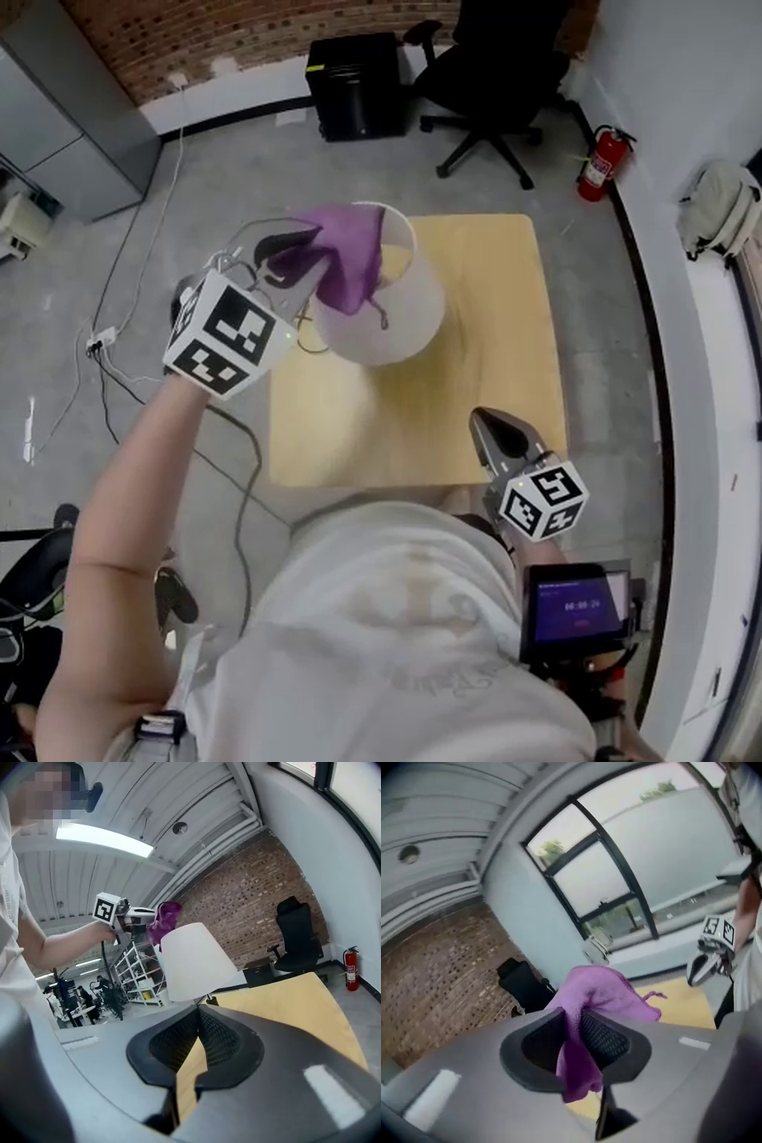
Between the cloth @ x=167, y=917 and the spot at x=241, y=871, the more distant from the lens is the spot at x=241, y=871.
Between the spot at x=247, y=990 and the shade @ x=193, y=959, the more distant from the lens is the spot at x=247, y=990.
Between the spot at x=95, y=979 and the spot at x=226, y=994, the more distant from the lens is the spot at x=95, y=979.
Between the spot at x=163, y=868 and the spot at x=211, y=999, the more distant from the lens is the spot at x=163, y=868.
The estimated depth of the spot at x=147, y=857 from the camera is 125.3 centimeters.
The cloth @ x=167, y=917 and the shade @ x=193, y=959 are 15.5 centimeters apart.
